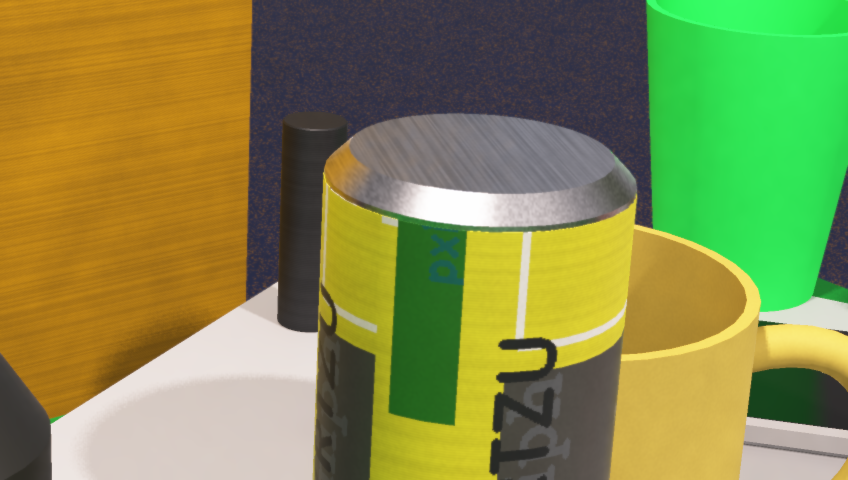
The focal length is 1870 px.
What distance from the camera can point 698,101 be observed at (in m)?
0.59

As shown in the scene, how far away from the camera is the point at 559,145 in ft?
1.05

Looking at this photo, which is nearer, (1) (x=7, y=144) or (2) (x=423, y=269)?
(2) (x=423, y=269)

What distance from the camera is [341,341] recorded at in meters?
0.31

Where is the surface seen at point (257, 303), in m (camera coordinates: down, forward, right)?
(0.020, 0.601, -0.054)

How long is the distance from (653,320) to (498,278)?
0.544ft

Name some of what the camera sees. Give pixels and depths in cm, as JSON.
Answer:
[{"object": "cylinder", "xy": [303, 213], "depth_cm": 56.7}]

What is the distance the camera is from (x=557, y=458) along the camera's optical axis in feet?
1.02

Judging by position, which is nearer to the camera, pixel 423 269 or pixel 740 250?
pixel 423 269

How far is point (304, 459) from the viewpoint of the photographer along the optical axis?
49.9cm

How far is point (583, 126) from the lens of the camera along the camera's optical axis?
12.620 ft

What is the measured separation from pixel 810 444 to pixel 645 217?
282.5 cm

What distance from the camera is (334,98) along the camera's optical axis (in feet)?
12.95

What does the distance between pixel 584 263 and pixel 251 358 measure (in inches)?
10.73

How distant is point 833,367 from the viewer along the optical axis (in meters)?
0.42

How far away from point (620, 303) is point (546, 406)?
0.89 inches

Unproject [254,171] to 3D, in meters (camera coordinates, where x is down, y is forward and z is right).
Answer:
(-0.127, 3.455, -0.313)

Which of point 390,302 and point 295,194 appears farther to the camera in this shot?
point 295,194
